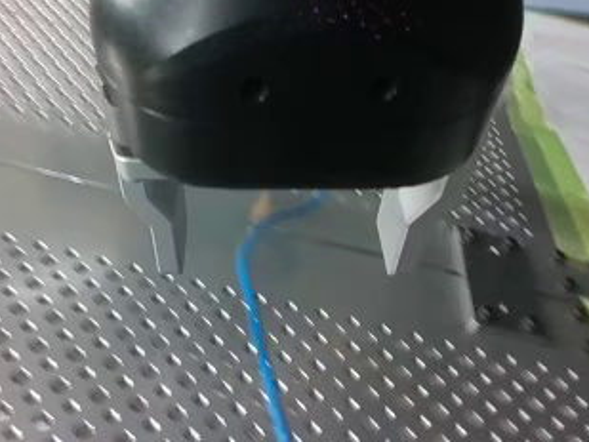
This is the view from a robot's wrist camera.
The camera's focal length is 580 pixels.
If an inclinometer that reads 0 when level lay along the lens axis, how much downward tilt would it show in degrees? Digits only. 38
